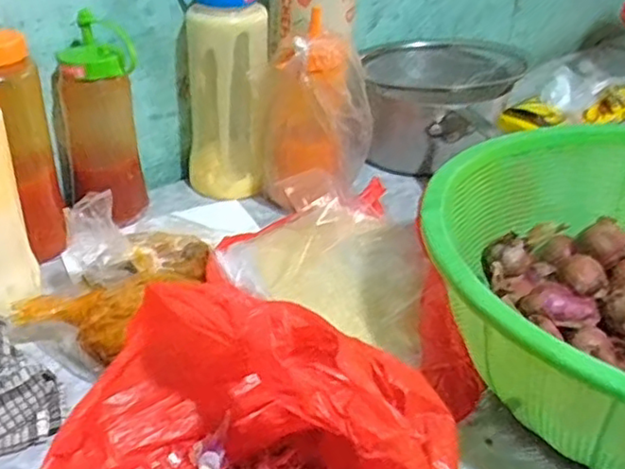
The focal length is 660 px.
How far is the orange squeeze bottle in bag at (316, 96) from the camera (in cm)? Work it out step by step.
Edge pixels: (316, 6), (316, 200)
Real size ~ 20.0 cm
Size in pixels = 200 - 6 = 194 px
Depth = focal length * real size / size in pixels = 660 * 20.0 / 194 = 68.0 cm
